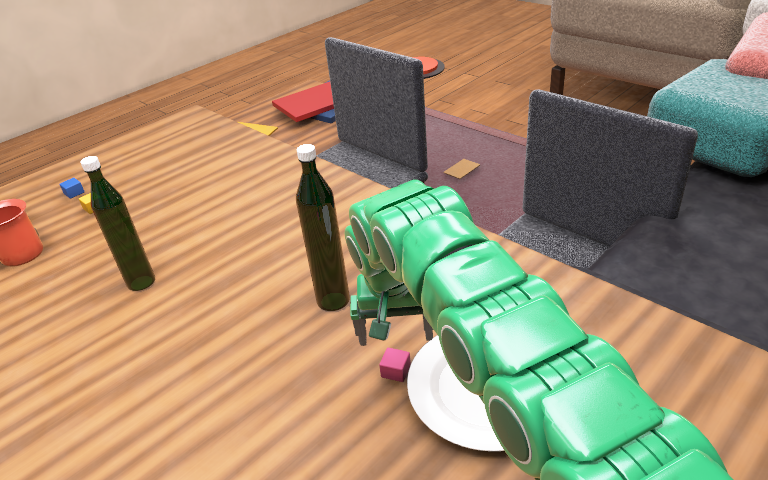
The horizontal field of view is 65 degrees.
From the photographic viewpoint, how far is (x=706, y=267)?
136.0cm

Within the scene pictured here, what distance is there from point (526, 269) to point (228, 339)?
59.9 centimetres

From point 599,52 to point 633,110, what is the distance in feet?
1.489

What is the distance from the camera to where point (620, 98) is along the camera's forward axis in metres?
3.466

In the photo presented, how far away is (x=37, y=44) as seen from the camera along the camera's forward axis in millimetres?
3651

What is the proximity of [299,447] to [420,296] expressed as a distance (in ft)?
1.507

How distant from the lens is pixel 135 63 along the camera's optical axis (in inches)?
162.34

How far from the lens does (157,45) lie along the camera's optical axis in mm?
4188

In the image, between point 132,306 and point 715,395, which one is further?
point 132,306

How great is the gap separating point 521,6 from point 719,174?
3747 millimetres

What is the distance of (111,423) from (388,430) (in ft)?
1.514

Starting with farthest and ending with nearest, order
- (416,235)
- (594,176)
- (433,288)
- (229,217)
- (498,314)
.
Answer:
(594,176) > (229,217) > (416,235) > (433,288) > (498,314)

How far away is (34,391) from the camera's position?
107.5 cm

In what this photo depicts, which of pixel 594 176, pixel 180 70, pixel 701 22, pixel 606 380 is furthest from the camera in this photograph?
pixel 180 70

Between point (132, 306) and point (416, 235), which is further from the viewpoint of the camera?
point (132, 306)

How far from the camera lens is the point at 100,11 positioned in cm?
384.0

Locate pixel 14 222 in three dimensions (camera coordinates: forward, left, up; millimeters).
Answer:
(1337, 815, 39)

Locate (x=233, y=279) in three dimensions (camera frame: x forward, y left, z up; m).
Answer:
(1.278, 0.317, -0.083)

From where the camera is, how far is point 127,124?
376.0cm

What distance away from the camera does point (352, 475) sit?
2.921ft

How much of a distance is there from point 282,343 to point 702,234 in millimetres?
1029

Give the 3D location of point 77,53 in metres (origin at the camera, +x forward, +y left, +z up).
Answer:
(3.833, 1.937, 1.179)

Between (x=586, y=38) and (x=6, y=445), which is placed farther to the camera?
(x=586, y=38)
